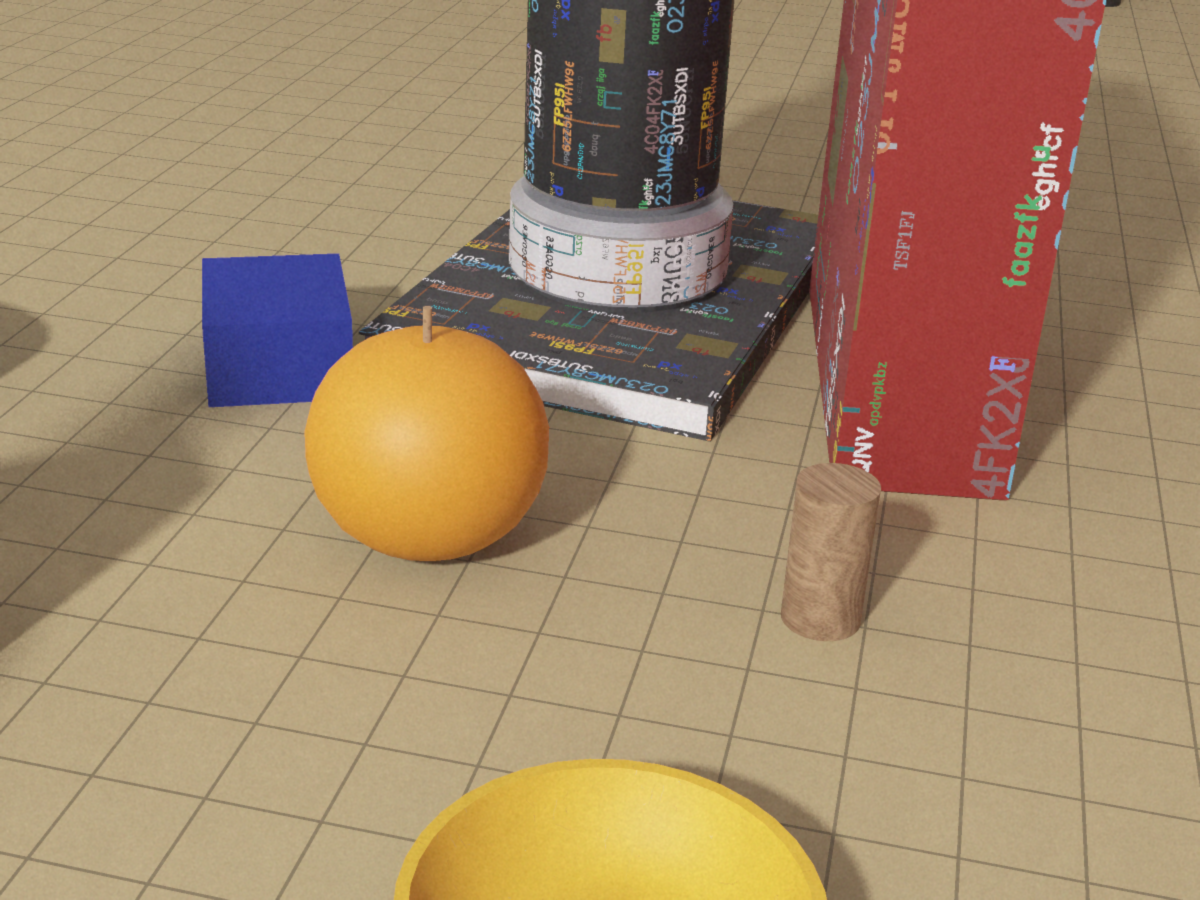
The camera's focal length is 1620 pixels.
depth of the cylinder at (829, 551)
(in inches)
17.0 inches
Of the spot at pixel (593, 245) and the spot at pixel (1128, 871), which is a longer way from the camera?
the spot at pixel (593, 245)
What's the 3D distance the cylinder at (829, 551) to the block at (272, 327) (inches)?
8.4 inches
